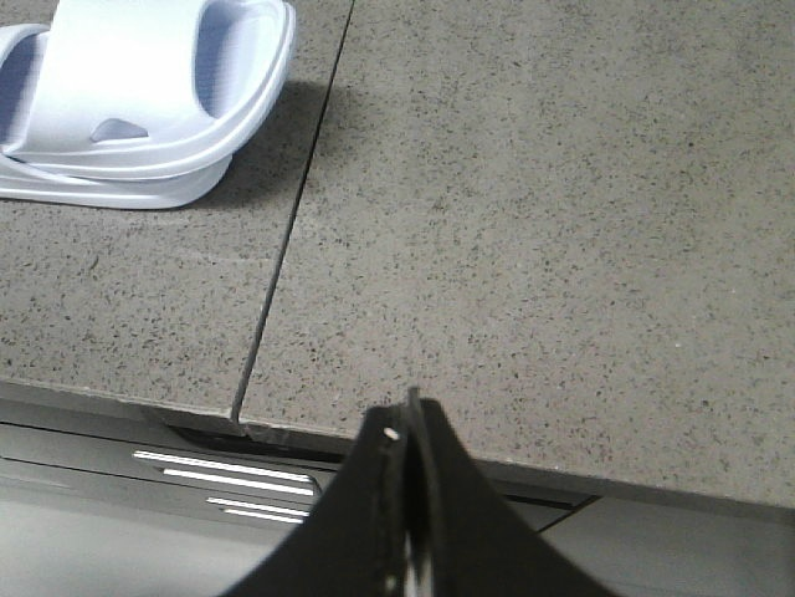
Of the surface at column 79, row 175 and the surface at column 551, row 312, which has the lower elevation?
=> the surface at column 551, row 312
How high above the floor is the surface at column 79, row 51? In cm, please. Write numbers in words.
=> nine centimetres
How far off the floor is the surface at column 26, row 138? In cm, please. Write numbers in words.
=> six centimetres
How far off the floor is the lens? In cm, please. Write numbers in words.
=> thirty centimetres
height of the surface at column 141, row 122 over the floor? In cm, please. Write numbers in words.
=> seven centimetres
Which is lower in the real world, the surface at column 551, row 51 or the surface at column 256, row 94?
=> the surface at column 551, row 51
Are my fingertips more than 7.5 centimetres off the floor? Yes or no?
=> yes
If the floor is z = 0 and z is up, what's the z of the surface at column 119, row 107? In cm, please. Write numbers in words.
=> seven centimetres
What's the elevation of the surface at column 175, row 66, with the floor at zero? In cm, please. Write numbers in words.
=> eight centimetres
